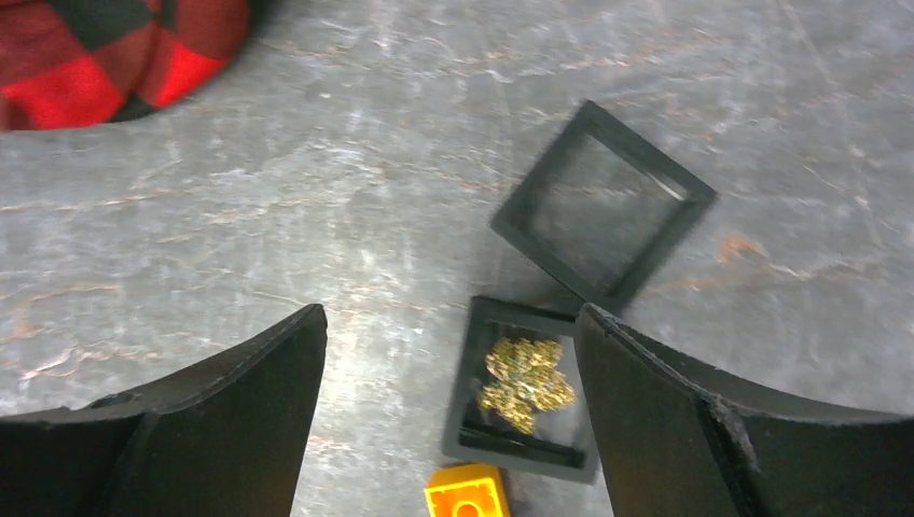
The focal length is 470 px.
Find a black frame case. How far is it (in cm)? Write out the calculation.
Position in the image: (595, 124)
Edge pixels: (552, 275), (653, 145)
Size in the image = √((653 − 552)² + (275 − 145)²) = 165 px
True size ≈ 7.3 cm
Distance = focal length × true size / size in the image = 470 × 7.3 / 165 = 20.8 cm
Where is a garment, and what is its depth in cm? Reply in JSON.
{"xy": [102, 58], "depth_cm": 22.4}
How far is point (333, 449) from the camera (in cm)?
24.2
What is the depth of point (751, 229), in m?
0.21
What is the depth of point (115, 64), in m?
0.23
